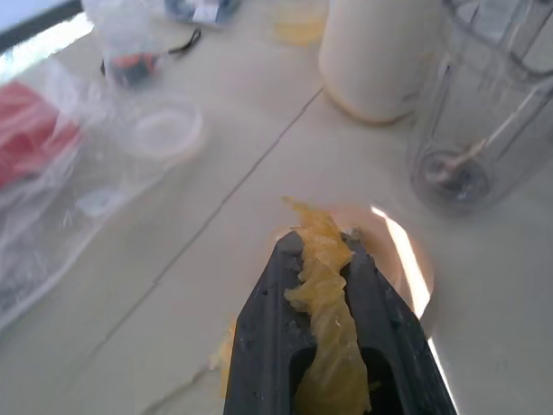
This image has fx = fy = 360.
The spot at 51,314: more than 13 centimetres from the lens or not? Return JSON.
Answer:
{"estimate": true}
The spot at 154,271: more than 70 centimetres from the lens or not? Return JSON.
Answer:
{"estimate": false}
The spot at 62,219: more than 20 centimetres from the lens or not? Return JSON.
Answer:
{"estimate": true}
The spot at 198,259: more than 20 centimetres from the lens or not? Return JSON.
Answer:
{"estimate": true}
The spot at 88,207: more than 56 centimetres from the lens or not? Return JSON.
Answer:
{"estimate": false}
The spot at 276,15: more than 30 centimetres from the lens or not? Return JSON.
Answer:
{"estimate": true}
